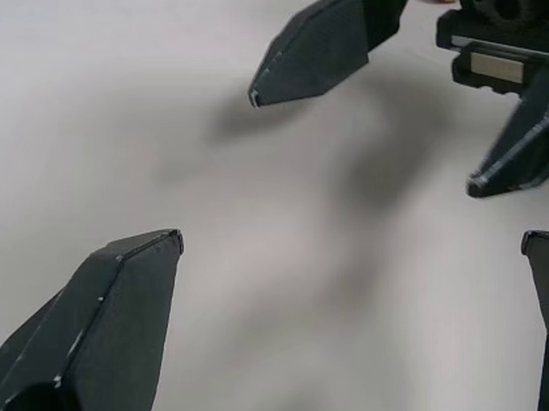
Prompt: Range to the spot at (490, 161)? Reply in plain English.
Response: 11.2 cm from the camera.

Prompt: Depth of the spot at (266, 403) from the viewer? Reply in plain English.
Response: 13.5 cm or so.

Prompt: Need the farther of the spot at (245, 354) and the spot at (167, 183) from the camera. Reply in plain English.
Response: The spot at (167, 183) is farther.

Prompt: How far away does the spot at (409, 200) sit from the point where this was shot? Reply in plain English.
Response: I'd estimate 20.5 cm.

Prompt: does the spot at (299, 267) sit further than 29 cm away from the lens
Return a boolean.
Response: false

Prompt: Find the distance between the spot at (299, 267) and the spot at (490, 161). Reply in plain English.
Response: About 7.6 cm.

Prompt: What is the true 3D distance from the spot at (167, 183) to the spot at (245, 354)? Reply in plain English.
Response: 6.6 cm or so.

